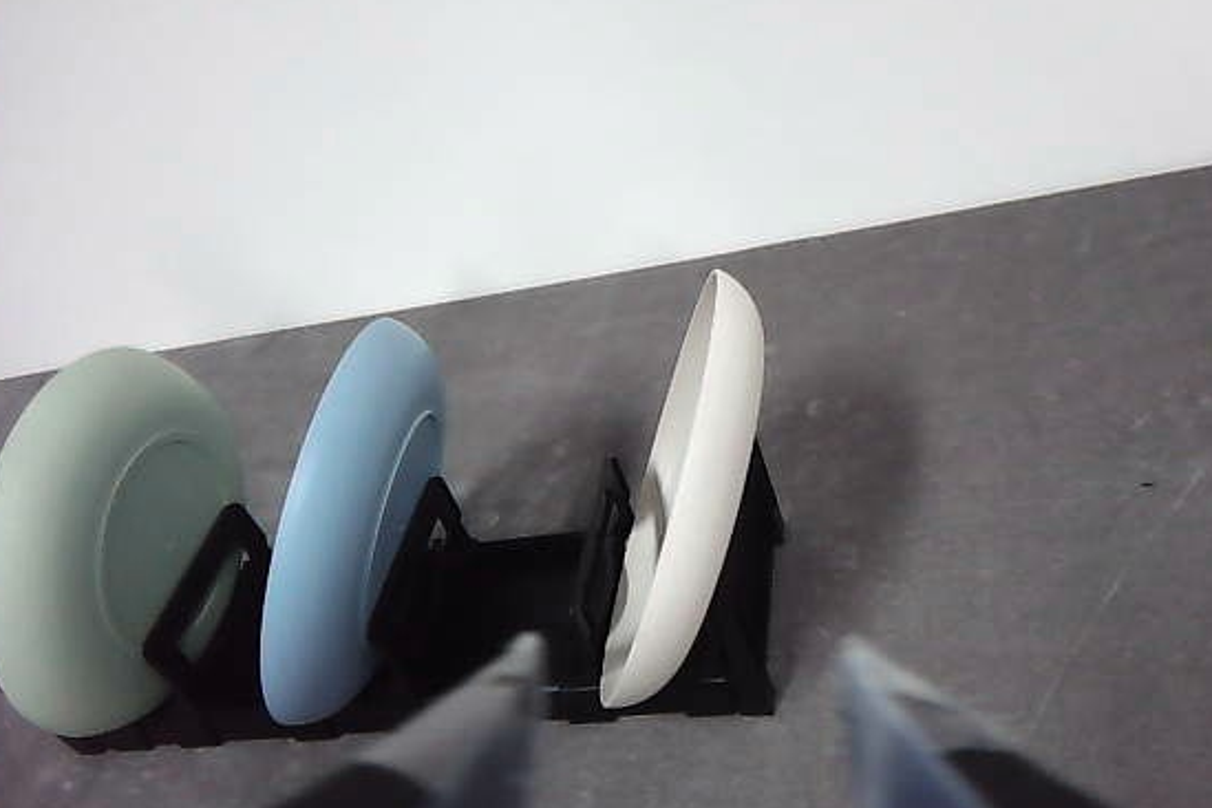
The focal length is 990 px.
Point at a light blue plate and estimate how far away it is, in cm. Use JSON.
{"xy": [369, 458], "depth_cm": 41.7}
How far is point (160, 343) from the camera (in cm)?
90.2
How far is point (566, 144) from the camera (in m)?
0.726
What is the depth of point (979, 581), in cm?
48.5
